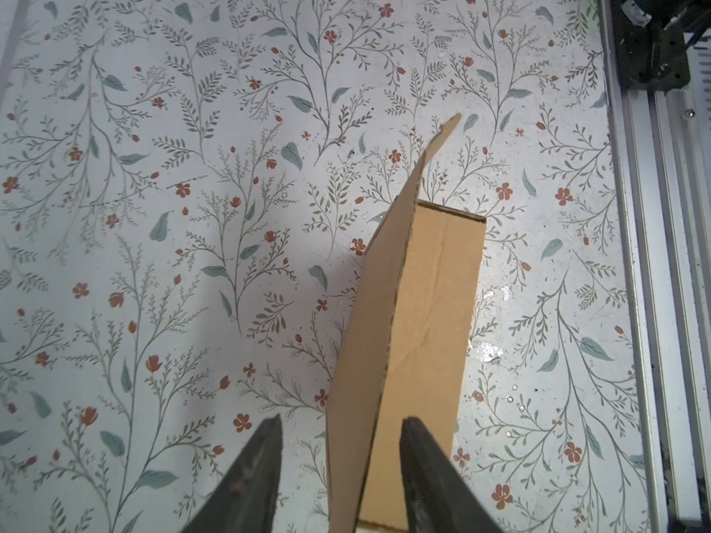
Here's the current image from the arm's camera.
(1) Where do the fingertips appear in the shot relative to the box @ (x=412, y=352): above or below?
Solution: below
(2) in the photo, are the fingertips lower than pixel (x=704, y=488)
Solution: no
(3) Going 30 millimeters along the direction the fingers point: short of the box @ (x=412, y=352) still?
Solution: yes
